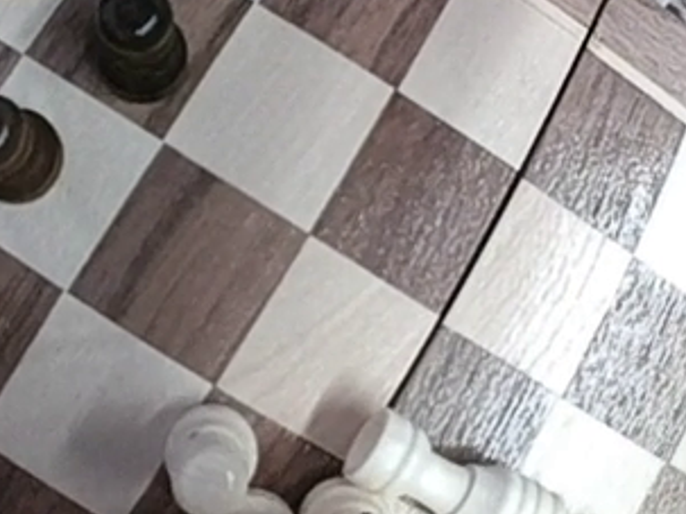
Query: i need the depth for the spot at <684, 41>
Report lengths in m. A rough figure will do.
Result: 0.15 m
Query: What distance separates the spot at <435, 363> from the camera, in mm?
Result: 138 mm
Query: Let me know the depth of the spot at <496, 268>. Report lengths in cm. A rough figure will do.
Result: 14 cm
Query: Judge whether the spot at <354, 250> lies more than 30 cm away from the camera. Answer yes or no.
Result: no
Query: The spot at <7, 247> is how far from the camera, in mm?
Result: 124 mm
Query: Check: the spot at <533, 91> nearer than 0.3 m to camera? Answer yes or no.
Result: yes
